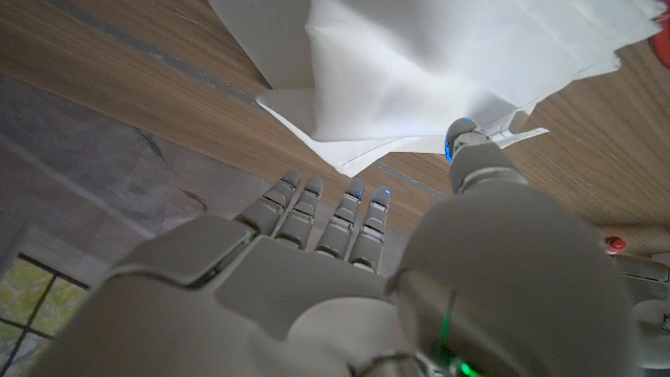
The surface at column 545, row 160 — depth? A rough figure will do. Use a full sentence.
From the lens, the surface at column 545, row 160 is about 0.25 m away.
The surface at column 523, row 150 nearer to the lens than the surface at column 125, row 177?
Yes.
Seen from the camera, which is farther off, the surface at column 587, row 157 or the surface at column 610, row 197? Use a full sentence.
Out of the surface at column 587, row 157 and the surface at column 610, row 197, the one further from the camera is the surface at column 610, row 197.
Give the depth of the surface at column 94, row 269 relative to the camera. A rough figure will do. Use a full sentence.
From the look of it, the surface at column 94, row 269 is 0.37 m from the camera.
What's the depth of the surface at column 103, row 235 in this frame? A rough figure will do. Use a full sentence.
Seen from the camera, the surface at column 103, row 235 lies at a depth of 0.38 m.
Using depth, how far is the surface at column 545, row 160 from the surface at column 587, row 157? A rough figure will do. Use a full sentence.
The real-world distance between the surface at column 545, row 160 and the surface at column 587, row 157 is approximately 0.03 m.
